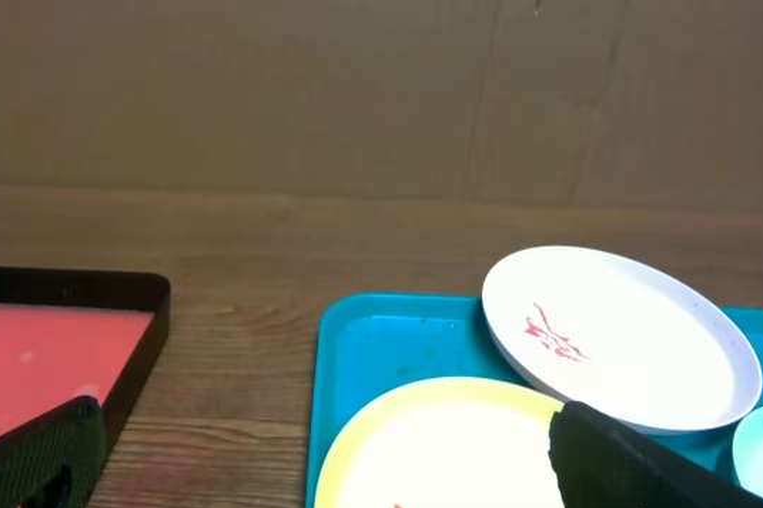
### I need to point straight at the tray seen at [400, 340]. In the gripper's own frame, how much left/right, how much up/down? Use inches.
2.2 right, then 5.7 down

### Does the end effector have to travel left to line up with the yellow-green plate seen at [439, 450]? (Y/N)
N

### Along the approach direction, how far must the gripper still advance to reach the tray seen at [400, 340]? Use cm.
22.8

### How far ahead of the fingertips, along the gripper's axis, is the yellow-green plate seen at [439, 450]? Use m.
0.128

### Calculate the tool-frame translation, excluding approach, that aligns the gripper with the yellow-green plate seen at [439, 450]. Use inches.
2.6 right, then 6.1 down

